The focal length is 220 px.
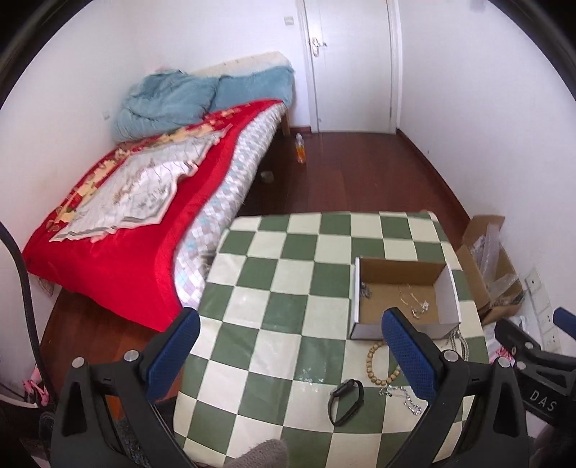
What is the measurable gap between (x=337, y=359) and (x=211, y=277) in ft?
0.978

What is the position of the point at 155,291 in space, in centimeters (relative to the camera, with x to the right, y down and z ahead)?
(-31.6, 11.2, 44.4)

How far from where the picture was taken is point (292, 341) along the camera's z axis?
0.337 meters

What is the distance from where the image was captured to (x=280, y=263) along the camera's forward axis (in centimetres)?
44.9

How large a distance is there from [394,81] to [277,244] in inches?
84.25

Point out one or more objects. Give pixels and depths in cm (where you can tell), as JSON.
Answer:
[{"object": "green-and-cream checkered table", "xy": [273, 274], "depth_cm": 43.3}, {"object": "thin silver necklace", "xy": [414, 301]}, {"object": "open cardboard box", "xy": [446, 292], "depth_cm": 30.4}, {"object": "thinner silver chain", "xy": [410, 404]}, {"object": "red cover", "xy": [135, 255], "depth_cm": 44.5}, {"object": "wooden bead bracelet", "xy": [381, 367]}]

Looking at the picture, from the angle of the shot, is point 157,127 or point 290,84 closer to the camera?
point 157,127

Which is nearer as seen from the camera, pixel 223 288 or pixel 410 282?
pixel 410 282

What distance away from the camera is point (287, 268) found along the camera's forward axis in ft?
1.439

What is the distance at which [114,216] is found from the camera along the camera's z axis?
0.625 meters

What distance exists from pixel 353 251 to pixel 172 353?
0.414 m

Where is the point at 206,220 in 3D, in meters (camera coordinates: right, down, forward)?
(-0.219, -0.064, 0.556)

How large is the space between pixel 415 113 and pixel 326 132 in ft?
3.097

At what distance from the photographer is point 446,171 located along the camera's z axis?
114.9 cm

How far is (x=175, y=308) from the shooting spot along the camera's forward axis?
1.518 ft

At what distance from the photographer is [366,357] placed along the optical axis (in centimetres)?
30.0

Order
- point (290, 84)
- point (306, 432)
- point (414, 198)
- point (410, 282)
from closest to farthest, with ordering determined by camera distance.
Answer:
point (306, 432) < point (410, 282) < point (414, 198) < point (290, 84)

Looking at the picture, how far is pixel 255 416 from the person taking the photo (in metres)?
0.254
